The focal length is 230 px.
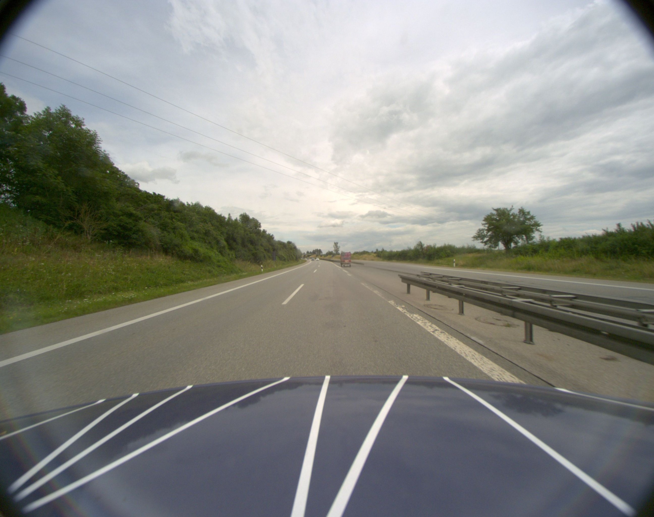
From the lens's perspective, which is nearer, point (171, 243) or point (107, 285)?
point (107, 285)

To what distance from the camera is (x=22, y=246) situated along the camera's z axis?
11477 mm

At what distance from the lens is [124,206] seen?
17902 mm

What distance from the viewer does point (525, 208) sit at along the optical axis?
29910mm

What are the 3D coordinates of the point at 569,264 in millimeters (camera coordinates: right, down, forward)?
(20817, 316, 19842)

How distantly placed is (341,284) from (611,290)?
12.3 metres

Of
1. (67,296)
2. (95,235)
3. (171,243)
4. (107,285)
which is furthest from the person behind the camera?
(171,243)

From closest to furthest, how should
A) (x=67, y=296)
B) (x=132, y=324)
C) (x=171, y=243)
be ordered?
(x=132, y=324)
(x=67, y=296)
(x=171, y=243)

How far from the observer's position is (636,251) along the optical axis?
16678 millimetres

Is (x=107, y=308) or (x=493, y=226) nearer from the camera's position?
(x=107, y=308)

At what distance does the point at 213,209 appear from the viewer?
32853mm

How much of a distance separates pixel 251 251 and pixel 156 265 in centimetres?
2196

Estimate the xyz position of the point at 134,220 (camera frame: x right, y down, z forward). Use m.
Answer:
(-14.67, -3.08, 17.35)

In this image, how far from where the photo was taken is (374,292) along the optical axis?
10438 mm

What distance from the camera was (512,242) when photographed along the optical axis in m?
32.0

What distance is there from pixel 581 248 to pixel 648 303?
17110 millimetres

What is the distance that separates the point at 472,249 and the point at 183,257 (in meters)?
43.9

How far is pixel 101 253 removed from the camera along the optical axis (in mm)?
15447

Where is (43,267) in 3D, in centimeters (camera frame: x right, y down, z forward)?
(-1380, 33, 1112)

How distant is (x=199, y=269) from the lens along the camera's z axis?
22.0m

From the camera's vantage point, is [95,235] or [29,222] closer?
[29,222]

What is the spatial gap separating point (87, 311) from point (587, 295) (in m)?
18.5

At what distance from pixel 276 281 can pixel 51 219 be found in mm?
13857
